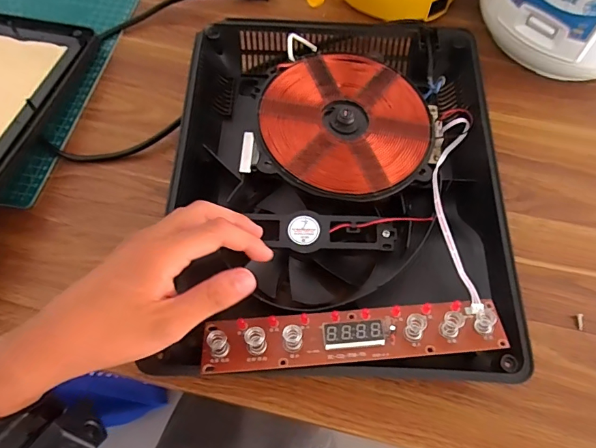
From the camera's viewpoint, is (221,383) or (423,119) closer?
(221,383)

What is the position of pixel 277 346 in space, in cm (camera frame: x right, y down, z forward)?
(-1.4, 8.5, 29.3)

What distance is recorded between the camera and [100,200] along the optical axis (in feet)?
1.37

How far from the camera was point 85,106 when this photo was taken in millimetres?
461

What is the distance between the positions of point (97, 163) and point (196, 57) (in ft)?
0.46

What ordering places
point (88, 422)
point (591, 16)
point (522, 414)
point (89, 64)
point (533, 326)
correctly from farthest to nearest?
point (89, 64)
point (591, 16)
point (533, 326)
point (522, 414)
point (88, 422)

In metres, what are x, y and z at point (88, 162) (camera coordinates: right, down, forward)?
(-0.203, -0.059, 0.438)

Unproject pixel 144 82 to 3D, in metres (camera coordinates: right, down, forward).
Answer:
(-0.163, -0.150, 0.482)

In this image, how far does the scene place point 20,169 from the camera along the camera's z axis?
40.9 centimetres

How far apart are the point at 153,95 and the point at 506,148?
0.38 metres

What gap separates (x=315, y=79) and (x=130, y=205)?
208 millimetres

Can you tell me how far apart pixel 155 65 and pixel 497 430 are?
0.49 m

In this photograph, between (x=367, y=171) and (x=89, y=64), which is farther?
(x=89, y=64)

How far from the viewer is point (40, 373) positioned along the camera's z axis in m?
0.23

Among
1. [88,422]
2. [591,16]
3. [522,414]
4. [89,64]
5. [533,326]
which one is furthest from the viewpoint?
[89,64]

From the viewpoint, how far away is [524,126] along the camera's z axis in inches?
17.53

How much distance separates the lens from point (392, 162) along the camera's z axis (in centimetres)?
37.0

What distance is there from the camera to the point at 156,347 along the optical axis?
0.852ft

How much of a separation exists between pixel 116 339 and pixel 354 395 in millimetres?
180

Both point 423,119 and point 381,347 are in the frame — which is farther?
point 423,119

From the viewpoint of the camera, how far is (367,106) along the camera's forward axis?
15.63 inches

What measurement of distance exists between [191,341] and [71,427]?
0.09 meters

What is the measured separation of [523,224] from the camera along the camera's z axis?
39.0cm
